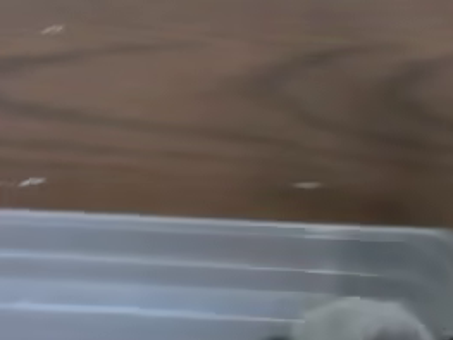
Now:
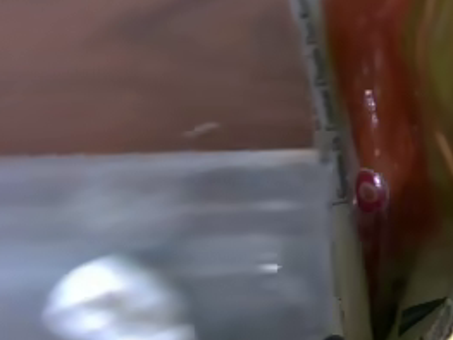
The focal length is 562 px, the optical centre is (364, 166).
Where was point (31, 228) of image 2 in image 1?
[147, 269]
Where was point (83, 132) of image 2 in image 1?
[199, 182]
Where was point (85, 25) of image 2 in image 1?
[207, 81]
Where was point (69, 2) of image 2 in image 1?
[195, 60]
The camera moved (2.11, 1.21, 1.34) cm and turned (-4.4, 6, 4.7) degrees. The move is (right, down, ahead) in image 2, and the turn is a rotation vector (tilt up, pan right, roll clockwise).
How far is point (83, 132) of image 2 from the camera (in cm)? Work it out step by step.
In image 1: (199, 182)
Lens distortion: small
With the camera's turn undone = (199, 182) rotated by (4.4, -6, -4.7) degrees = (133, 155)
Shift in x = 133 − 83 = 50 px
Pixels from centre = 133 − 364 = -231 px
Depth = (focal length × move right − pixels from centre × move ahead) ÷ shift = (562 × 2.11 − (-231) × 1.34) ÷ 50 = (1185.82 − (-309.54)) ÷ 50 = 1495.36 ÷ 50 = 29.9 cm
